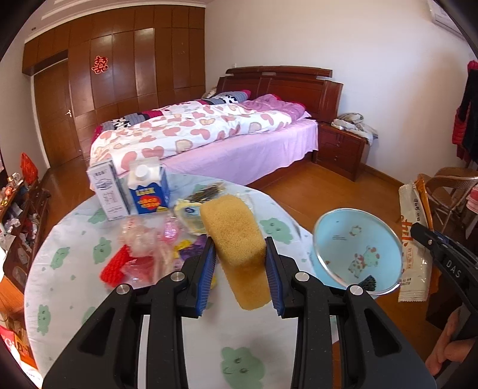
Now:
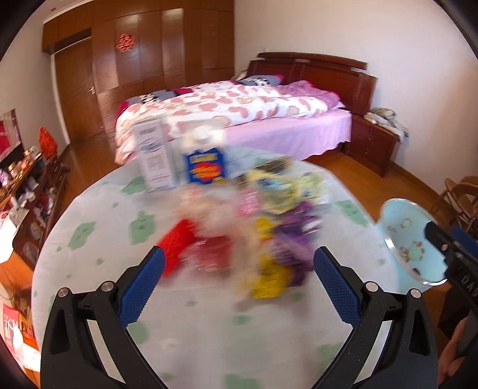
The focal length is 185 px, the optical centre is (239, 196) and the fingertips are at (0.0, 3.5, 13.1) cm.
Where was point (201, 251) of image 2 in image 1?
[135, 268]
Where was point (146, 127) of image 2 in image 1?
[99, 170]
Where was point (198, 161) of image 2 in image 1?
[141, 194]
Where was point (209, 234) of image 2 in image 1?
[138, 255]
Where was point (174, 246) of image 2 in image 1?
[117, 265]
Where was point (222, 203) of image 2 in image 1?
[148, 230]
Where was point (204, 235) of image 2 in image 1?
[133, 255]
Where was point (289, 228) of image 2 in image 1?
[199, 249]
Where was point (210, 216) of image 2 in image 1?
[134, 242]
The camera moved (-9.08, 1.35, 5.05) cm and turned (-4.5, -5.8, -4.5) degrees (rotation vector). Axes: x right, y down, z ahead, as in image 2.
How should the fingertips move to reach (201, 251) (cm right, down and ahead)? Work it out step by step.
Same point in image 1: (135, 268)
Lens distortion: too large to triangulate
Depth by eye ≈ 17.8 cm
Right of the camera ≈ -3.8 cm
Down from the camera ≈ 5.5 cm
Offset = (right, down, depth) - fingertips = (-3.8, 5.5, 17.8) - (0.0, 3.5, 13.1) = (-3.8, 2.0, 4.7) cm
Would closing now pinch that exact spot? no
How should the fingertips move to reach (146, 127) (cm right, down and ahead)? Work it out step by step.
Same point in image 1: (99, 170)
Lens distortion: too large to triangulate
Depth by eye ≈ 24.4 cm
Right of the camera ≈ -14.4 cm
Down from the camera ≈ -10.6 cm
Offset = (right, down, depth) - fingertips = (-14.4, -10.6, 24.4) - (0.0, 3.5, 13.1) = (-14.4, -14.1, 11.3) cm
Would closing now pinch that exact spot? no
